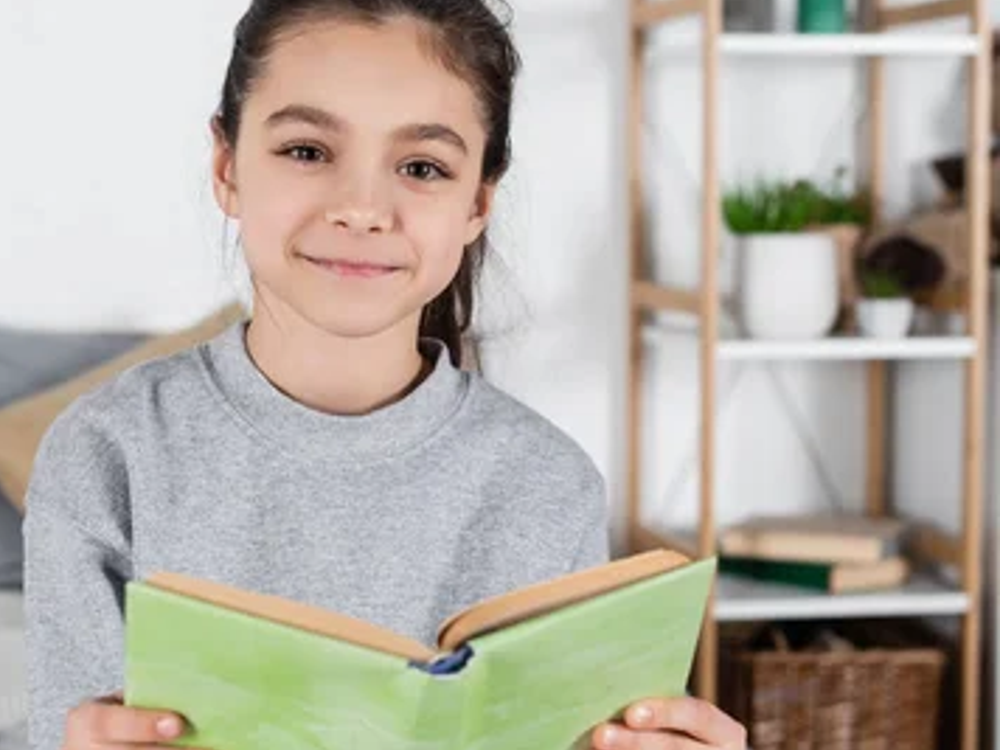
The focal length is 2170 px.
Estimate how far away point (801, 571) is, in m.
2.779
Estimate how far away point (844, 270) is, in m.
2.809
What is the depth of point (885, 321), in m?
2.715
